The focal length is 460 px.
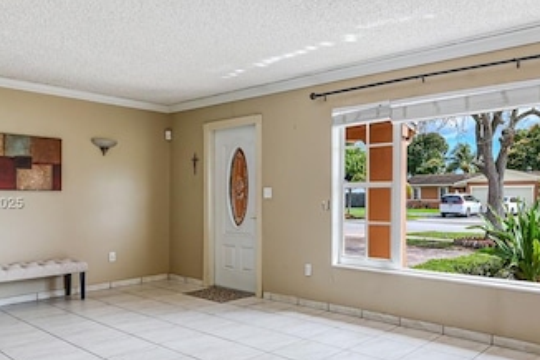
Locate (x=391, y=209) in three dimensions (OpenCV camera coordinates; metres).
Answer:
(1.23, 0.30, 4.47)

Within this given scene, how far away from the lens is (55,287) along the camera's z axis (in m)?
6.03

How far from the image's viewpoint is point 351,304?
4.63 meters

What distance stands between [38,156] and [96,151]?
68 cm

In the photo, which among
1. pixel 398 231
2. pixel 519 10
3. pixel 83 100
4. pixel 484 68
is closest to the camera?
pixel 519 10

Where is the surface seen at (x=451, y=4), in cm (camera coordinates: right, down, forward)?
(124, -119, 305)

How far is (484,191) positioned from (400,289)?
1.26 metres

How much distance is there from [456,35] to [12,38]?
12.0 ft

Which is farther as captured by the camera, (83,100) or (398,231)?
(83,100)

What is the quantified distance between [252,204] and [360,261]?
1728 millimetres

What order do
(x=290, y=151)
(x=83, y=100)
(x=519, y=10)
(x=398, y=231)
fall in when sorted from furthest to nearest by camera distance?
1. (x=83, y=100)
2. (x=290, y=151)
3. (x=398, y=231)
4. (x=519, y=10)

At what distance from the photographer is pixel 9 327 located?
183 inches

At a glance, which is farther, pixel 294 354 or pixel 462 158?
pixel 462 158

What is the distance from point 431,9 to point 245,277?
3977mm

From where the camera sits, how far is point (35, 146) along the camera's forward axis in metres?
5.91

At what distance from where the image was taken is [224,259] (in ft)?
20.6

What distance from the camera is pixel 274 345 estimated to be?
377 centimetres

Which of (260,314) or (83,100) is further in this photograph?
(83,100)

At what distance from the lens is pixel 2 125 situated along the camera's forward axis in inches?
225

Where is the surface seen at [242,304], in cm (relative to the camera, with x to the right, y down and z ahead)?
(-27, 141, 527)

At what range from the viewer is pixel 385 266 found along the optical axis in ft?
14.7

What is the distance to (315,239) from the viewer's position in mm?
4999

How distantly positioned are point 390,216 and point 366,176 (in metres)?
0.51
